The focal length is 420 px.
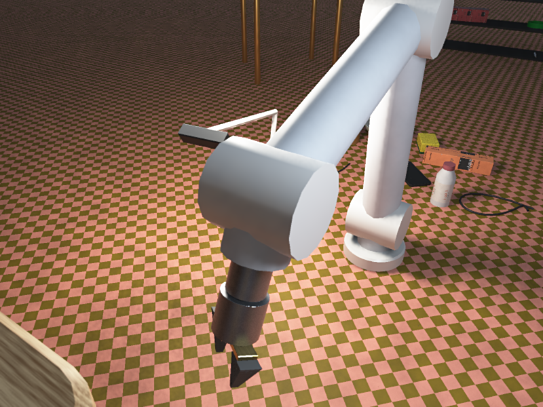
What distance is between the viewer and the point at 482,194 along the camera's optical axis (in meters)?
1.199

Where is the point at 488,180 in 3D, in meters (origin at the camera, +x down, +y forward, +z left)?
(-0.070, 1.275, -0.651)

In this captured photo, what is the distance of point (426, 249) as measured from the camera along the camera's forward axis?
1.002 metres

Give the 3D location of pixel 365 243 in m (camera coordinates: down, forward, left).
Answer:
(0.089, 0.941, -0.208)

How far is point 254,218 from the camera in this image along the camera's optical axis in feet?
1.352

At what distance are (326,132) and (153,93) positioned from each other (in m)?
1.599

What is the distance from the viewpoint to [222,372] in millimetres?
725

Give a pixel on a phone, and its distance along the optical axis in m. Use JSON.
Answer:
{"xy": [415, 176], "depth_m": 1.273}

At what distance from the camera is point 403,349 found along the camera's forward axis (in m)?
0.766

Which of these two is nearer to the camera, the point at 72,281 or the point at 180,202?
the point at 72,281

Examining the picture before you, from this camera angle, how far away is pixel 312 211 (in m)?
0.424

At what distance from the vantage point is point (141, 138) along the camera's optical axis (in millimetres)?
1511

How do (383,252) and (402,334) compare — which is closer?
(402,334)

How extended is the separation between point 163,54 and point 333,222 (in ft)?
5.985

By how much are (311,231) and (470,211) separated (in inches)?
33.34

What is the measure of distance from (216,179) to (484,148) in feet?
4.278

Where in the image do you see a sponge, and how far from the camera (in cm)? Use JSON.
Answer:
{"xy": [426, 141], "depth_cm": 141.0}

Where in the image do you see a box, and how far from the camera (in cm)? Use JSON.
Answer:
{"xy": [459, 159], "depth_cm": 130.7}

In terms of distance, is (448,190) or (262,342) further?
(448,190)

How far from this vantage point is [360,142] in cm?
149.2
